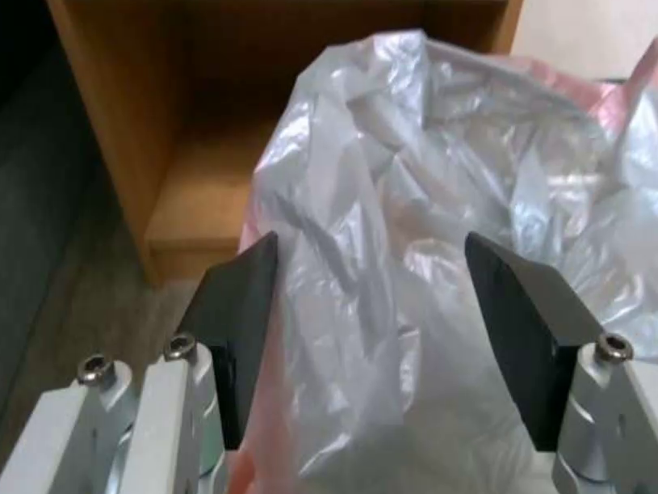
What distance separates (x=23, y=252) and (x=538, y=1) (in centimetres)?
77.3

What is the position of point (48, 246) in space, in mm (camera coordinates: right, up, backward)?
(-344, 1, -485)

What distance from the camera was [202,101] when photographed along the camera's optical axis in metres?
0.624

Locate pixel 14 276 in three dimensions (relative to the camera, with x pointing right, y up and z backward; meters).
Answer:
(-0.340, -0.024, -0.427)

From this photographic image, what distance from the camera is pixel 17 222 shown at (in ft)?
1.419

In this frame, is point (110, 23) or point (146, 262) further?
point (146, 262)

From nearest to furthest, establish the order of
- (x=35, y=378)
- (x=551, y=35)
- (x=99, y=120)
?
(x=99, y=120) → (x=35, y=378) → (x=551, y=35)

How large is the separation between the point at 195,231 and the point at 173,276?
0.217 ft

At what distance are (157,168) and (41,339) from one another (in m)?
0.205

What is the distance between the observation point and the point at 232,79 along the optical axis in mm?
653

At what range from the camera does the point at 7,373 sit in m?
0.420

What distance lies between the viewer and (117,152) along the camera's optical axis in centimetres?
41.1

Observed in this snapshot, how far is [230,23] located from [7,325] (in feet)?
1.358

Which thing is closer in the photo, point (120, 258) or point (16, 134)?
point (16, 134)

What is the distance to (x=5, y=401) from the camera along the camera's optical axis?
0.419m

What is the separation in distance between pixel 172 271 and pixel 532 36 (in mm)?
644

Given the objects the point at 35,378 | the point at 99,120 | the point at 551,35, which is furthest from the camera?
the point at 551,35

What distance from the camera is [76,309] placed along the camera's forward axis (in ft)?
1.622

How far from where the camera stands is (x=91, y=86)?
0.367 m

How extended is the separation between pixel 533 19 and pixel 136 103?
61.9 centimetres

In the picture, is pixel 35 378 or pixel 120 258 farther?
pixel 120 258

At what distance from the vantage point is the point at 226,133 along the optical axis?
1.906 ft

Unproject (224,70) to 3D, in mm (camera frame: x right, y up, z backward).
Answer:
(-169, 215, -644)
